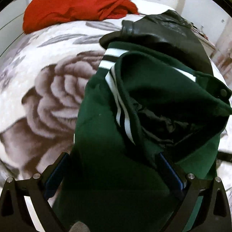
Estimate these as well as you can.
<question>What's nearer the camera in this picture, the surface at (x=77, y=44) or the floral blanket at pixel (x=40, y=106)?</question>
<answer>the floral blanket at pixel (x=40, y=106)</answer>
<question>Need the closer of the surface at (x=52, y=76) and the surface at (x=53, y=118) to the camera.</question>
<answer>the surface at (x=53, y=118)</answer>
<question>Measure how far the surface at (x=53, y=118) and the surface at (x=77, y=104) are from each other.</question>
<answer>6.3cm</answer>
